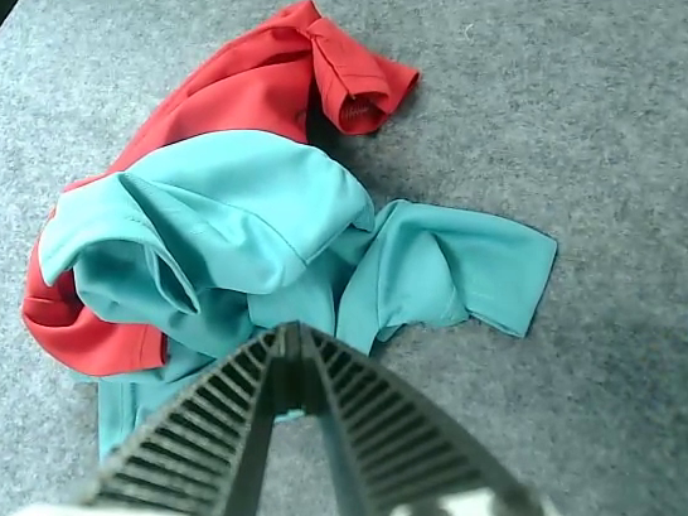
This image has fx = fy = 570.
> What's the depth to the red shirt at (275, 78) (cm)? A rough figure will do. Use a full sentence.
The range from the camera to the red shirt at (275, 78) is 30 centimetres.
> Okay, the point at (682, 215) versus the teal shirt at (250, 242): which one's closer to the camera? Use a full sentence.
In the depth comparison of the point at (682, 215) and the teal shirt at (250, 242), the closer one is the teal shirt at (250, 242).
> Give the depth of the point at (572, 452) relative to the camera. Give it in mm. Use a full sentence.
The point at (572, 452) is at a depth of 269 millimetres.
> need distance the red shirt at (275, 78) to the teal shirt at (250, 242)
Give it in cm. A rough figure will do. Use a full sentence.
The red shirt at (275, 78) and the teal shirt at (250, 242) sit about 10 centimetres from each other.
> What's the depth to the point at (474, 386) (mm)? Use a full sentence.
The range from the camera to the point at (474, 386) is 287 millimetres.
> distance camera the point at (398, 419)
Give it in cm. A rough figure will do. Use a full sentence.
The camera is separated from the point at (398, 419) by 10 centimetres.
